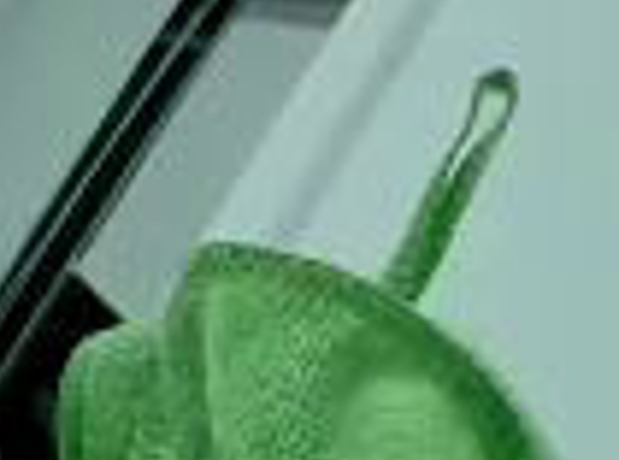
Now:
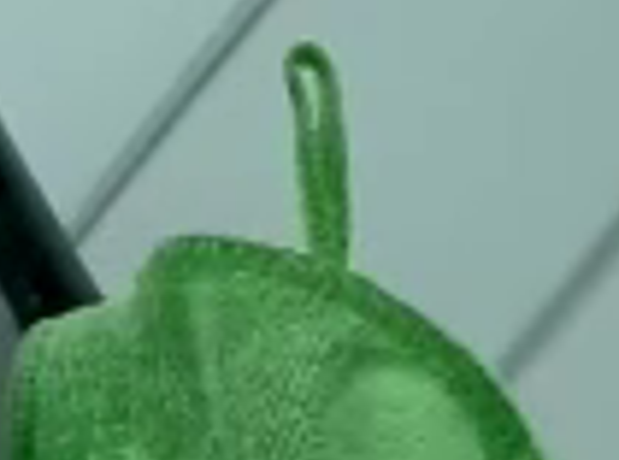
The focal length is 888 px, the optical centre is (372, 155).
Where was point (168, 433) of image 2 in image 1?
moved
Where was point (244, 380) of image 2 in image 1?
moved
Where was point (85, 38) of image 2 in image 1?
out of view
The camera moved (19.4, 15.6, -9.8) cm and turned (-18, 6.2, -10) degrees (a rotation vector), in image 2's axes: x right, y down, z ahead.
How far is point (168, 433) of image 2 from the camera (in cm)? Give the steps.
Match in image 1: it moved, so can't triangulate
Estimated depth ≈ 12.2 cm
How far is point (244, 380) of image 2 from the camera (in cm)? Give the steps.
Match in image 1: it moved, so can't triangulate
Estimated depth ≈ 11.9 cm
